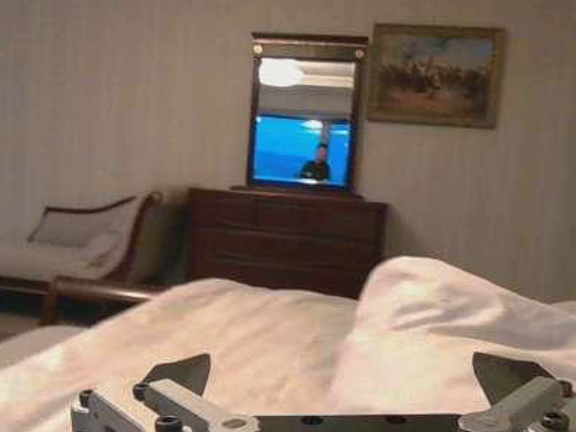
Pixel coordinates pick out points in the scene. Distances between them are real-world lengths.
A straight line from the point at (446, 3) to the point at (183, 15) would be 1.69 meters long.
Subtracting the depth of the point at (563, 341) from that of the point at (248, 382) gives 0.43 meters.
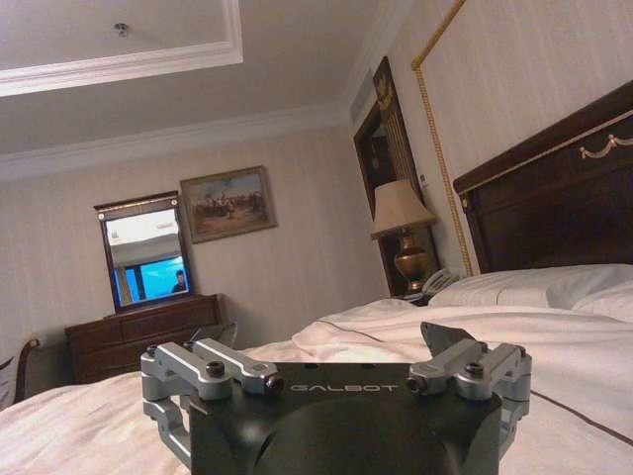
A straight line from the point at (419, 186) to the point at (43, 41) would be 2.56 meters long.
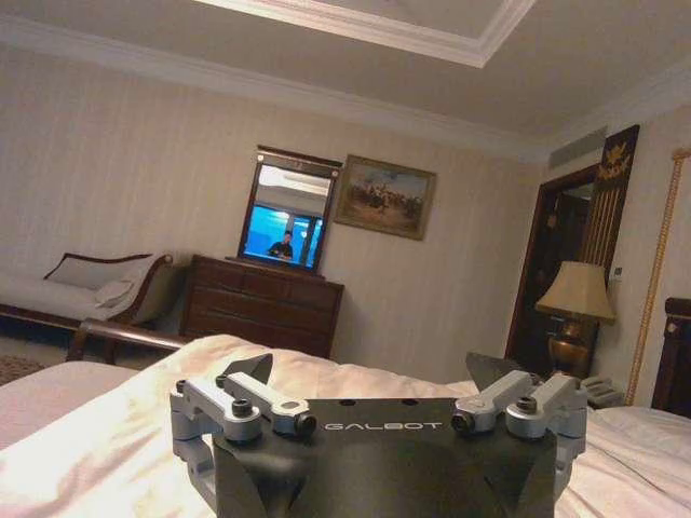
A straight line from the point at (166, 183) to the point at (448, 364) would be 2.91 meters long.
